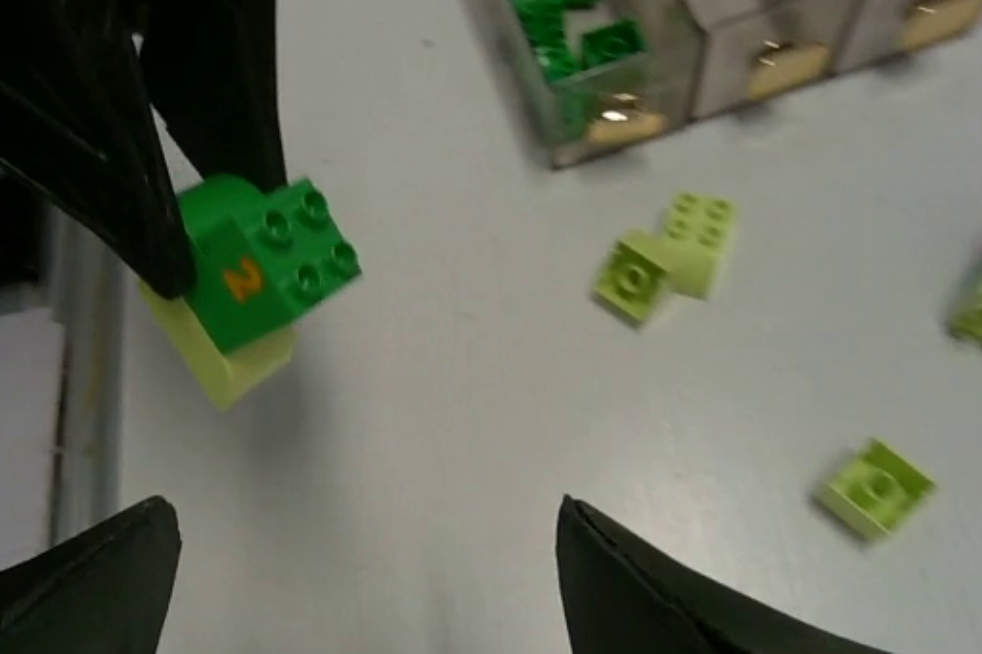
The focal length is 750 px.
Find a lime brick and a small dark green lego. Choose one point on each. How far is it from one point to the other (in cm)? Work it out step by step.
Lime brick: at (877, 490), depth ≈ 32.4 cm
Small dark green lego: at (617, 41), depth ≈ 41.9 cm
Difference in the image plane ≈ 26.1 cm
Depth difference = 41.9 - 32.4 = 9.5 cm
Total distance = √(difference in the image plane² + depth difference²) = √(26.1² + 9.5²) = 27.8 cm
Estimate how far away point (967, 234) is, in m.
0.369
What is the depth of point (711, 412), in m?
0.365
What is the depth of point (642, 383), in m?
0.377
